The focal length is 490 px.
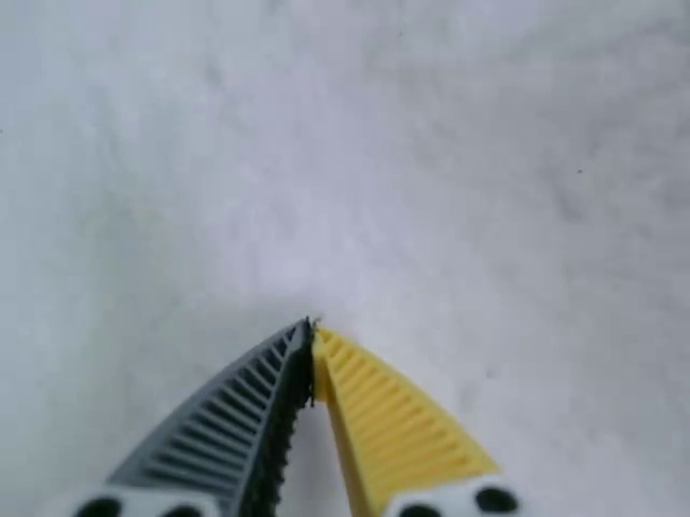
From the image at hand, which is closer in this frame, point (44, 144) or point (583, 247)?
point (583, 247)

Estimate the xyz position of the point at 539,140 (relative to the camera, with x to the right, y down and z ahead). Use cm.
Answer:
(5.3, -3.0, 12.9)

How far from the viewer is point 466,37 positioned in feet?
0.444

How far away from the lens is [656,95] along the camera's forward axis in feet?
0.406

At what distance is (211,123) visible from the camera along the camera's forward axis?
150 millimetres

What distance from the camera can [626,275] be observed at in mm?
122

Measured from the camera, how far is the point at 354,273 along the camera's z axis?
136 millimetres

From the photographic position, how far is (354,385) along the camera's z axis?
0.344 ft

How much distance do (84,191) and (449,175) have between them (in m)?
0.114

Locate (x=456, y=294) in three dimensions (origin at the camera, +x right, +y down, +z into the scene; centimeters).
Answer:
(3.2, 1.1, 13.0)

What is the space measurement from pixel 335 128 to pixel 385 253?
0.039 m

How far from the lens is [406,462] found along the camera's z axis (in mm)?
86

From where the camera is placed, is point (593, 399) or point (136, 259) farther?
point (136, 259)

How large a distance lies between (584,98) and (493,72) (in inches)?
0.96

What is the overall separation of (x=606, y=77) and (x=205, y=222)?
0.117 meters

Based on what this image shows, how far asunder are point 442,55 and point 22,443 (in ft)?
0.572

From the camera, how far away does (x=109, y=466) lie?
0.148m

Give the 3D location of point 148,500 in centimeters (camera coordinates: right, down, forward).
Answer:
(-2.8, 3.7, 7.3)

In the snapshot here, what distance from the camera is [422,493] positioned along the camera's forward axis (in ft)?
0.251

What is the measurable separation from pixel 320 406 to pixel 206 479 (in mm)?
57
